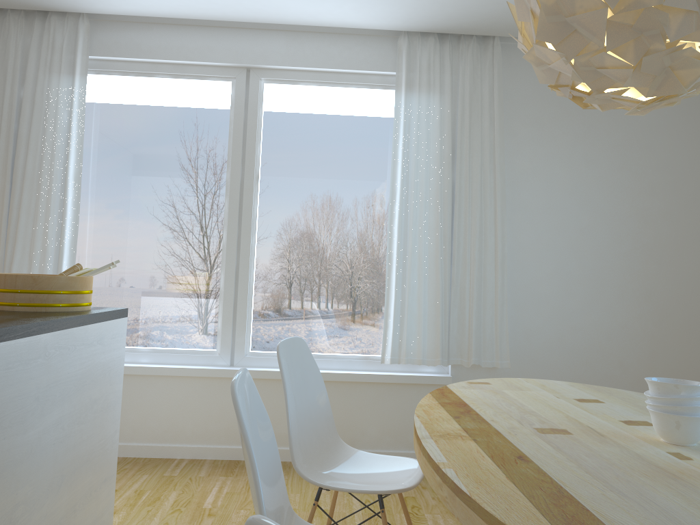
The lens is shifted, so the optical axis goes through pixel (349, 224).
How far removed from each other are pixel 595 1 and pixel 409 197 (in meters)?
2.44

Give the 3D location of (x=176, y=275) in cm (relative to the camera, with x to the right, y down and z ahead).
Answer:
(-110, 32, 384)

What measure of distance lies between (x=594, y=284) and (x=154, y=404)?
112 inches

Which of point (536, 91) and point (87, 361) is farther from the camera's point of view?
point (536, 91)

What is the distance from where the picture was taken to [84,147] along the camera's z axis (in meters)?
3.89

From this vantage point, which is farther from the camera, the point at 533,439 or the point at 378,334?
the point at 378,334

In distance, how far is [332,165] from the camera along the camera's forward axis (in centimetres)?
395

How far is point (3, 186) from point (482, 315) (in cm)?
303

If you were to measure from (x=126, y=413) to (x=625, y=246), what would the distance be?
3.29 meters

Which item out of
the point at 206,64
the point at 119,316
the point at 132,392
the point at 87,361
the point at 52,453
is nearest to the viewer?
the point at 52,453

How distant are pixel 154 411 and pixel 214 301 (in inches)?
29.4

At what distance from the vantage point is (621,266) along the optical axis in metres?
3.88

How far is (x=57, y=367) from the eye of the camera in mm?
2009

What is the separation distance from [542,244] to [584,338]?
65 cm

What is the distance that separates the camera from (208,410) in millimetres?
3687

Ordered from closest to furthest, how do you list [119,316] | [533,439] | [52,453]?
[533,439]
[52,453]
[119,316]

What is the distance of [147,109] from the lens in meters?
3.93

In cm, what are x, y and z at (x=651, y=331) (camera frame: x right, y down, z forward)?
(192, 68, 385)

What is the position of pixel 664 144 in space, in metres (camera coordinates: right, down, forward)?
(2.06, -0.52, 3.96)

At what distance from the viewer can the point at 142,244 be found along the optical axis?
3.85m

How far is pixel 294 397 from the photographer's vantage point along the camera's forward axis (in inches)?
83.1

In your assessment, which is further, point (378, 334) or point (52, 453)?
point (378, 334)

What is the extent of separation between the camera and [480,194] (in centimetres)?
381
